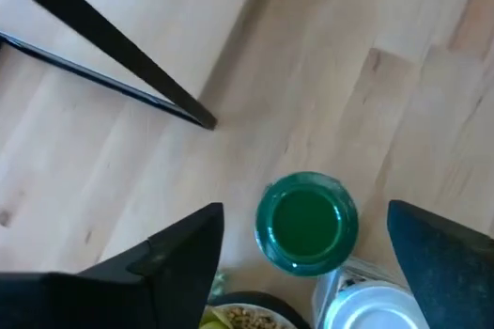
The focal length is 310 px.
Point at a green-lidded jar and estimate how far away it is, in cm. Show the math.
Pixel: (307, 223)
Endpoints: (307, 171), (307, 275)
Apparent size = 275 − 171 = 104 px
Physical size ≈ 4.4 cm
Distance = focal length × physical size / apparent size = 310 × 4.4 / 104 = 13.1 cm
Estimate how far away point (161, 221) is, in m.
0.244
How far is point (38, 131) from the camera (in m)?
0.267
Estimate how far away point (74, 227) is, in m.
0.250
